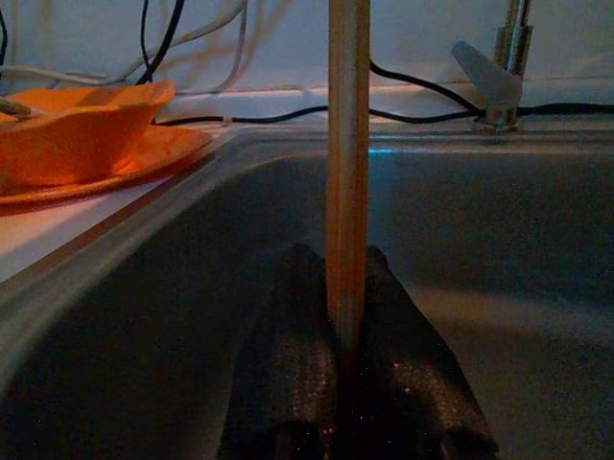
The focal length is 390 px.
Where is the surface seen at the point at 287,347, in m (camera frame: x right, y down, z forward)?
(-0.003, 0.019, 0.061)

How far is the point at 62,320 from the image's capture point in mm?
174

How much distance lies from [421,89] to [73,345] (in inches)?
14.41

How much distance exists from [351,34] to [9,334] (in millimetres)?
177

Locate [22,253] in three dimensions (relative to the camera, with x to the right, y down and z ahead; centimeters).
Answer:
(-15.7, 1.5, 21.4)

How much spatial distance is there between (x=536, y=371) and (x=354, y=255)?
333 mm

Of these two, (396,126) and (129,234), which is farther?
(396,126)

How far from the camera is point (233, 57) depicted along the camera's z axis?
0.435 meters

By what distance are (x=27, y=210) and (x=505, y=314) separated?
38.5cm

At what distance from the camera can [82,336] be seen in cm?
18.0

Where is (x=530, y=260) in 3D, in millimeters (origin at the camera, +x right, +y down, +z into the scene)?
(180, 27, 312)

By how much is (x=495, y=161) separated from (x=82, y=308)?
0.956 ft

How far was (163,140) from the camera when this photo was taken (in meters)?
0.374

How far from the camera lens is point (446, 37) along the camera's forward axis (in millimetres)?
370

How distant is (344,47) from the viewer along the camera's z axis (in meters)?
0.066

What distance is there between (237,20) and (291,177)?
197mm

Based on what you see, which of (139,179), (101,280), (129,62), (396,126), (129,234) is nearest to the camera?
(101,280)

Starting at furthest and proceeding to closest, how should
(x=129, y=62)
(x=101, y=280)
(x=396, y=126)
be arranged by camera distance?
(x=129, y=62)
(x=396, y=126)
(x=101, y=280)

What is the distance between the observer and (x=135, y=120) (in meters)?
0.290

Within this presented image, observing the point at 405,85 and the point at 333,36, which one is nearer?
the point at 333,36

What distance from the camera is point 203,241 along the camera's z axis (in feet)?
0.909

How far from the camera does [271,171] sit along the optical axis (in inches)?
13.53

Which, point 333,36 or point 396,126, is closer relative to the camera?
point 333,36
